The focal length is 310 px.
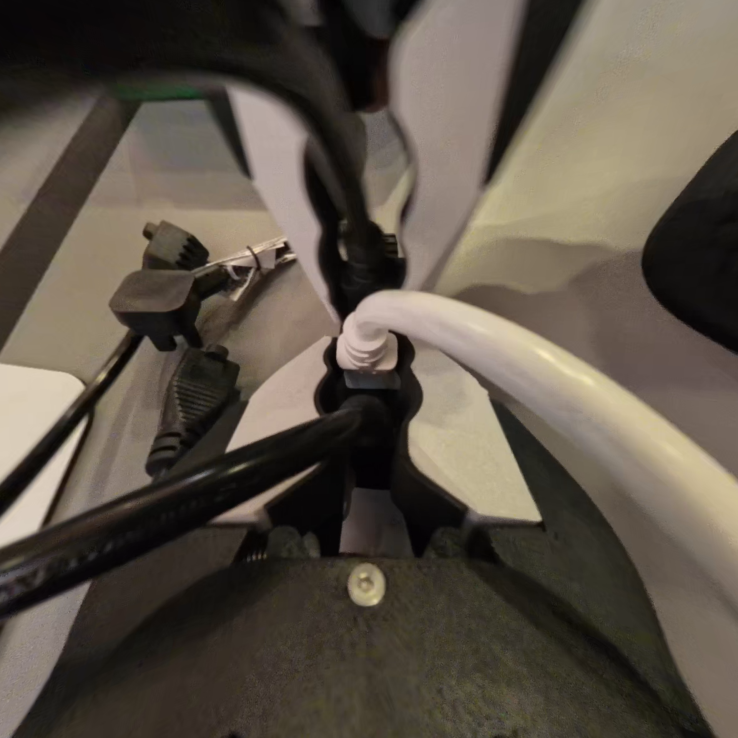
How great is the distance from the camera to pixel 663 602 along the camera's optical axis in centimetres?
12.8

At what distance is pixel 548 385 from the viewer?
0.042 meters

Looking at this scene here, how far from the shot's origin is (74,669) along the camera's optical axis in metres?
0.044

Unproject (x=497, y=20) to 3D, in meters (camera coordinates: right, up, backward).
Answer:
(0.026, 0.071, -0.063)

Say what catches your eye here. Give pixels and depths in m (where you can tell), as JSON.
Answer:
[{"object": "black cord", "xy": [239, 459]}, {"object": "white rounded block", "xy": [32, 399], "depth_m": 0.181}, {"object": "connector", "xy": [200, 391], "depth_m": 0.147}, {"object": "thick white cord", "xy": [519, 359]}]

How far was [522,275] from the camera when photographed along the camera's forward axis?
18.6 centimetres

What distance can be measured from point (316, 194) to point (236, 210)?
159 mm

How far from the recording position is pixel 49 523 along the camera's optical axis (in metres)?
0.159

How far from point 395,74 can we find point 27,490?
0.245 m

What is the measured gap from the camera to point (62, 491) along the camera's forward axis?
16.5cm

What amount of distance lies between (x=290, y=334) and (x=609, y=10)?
0.388 metres

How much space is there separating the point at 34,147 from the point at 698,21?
0.558 meters

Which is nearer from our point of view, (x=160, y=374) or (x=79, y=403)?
(x=79, y=403)

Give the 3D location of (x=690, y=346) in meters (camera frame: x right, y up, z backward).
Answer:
(0.169, 0.012, -0.163)

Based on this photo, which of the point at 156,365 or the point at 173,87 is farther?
the point at 173,87

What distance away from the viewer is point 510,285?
0.184 meters

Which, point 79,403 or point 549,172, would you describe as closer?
point 79,403

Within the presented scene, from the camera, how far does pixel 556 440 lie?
0.503 ft
